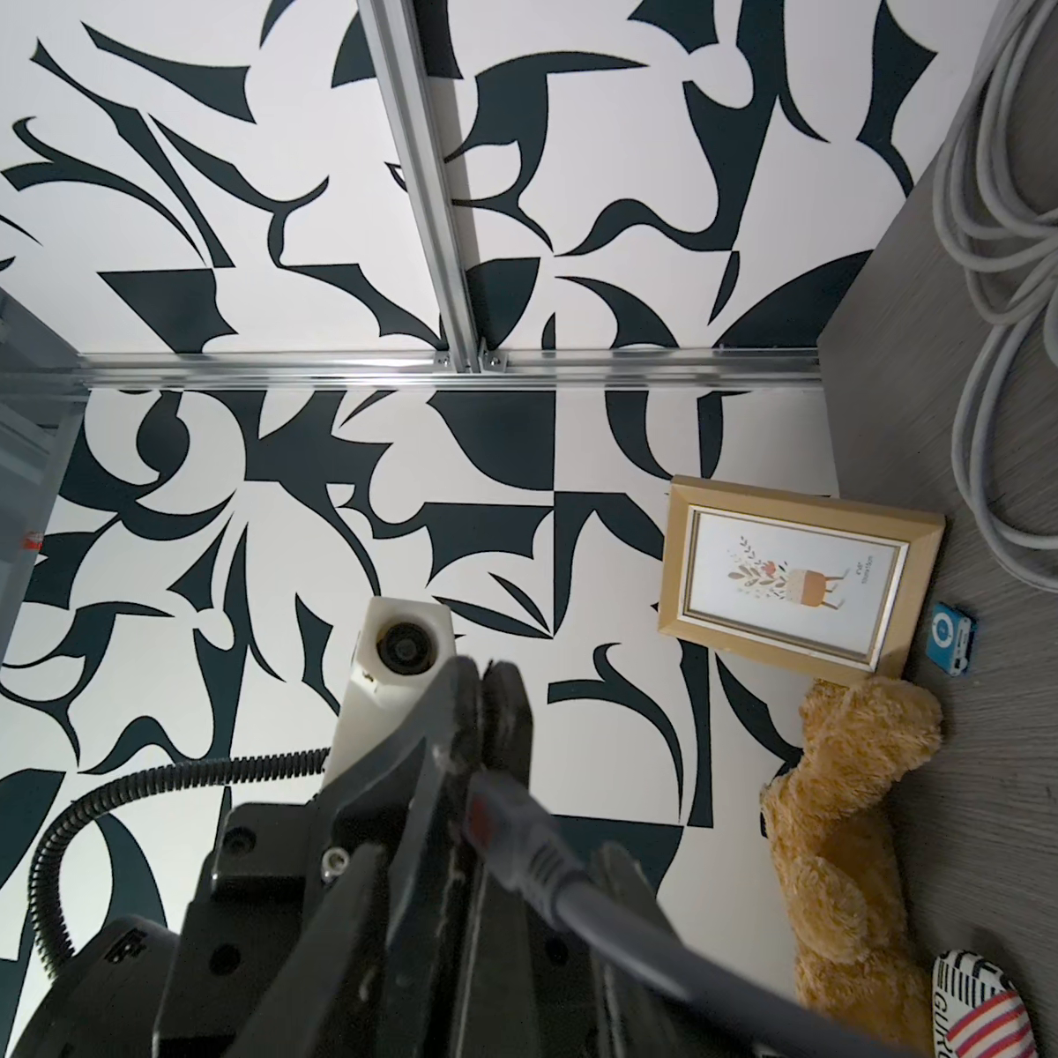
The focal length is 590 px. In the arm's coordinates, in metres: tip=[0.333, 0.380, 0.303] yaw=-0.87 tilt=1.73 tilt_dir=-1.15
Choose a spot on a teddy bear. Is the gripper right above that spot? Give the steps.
Teddy bear: pixel (873, 725)
Where the gripper would land: (502, 872)
Gap right in the image: about 0.350 m
Gap up in the image: about 0.136 m
Image right, in the arm's axes = (cos(yaw), sin(yaw)) = (cos(-0.87), sin(-0.87)) = (0.645, -0.764)
Image up, in the arm's axes = (-sin(yaw), cos(yaw)) = (0.764, 0.645)
Move = gap right * image right + gap up * image up = 0.350 * (0.645, -0.764) + 0.136 * (0.764, 0.645) = (0.330, -0.180) m
New position = tip + move = (0.333, 0.380) + (0.330, -0.180) = (0.663, 0.200) m
Distance to move = sqrt(0.330^2 + (-0.180)^2) = 0.376 m
Lined up (within 0.02 m)? 0.376 >= 0.02, so no
